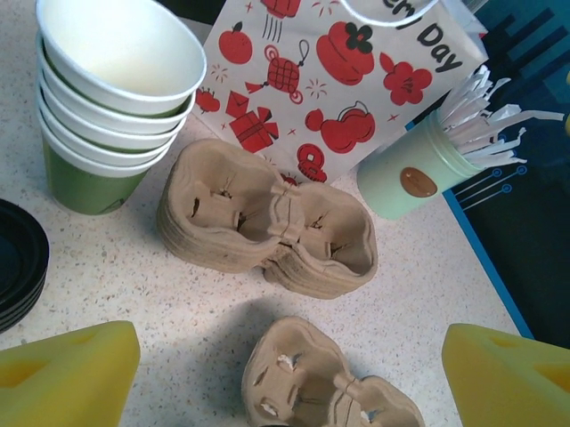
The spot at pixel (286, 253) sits 31.0 cm from the camera.
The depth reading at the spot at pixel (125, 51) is 22.4 cm.
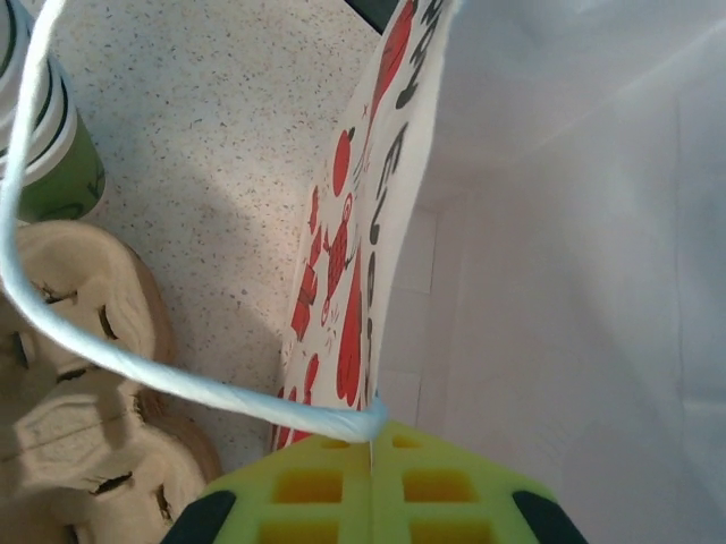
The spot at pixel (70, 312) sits 24.4 cm from the camera.
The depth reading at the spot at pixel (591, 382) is 20.7 cm.
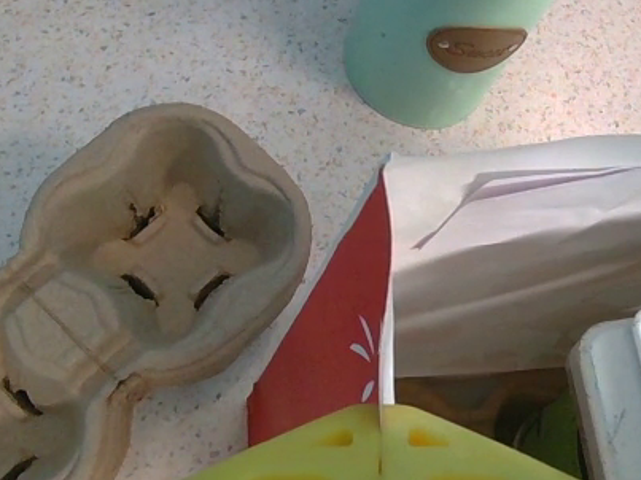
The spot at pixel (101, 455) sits 23.5 cm from the camera.
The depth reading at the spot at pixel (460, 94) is 38.0 cm.
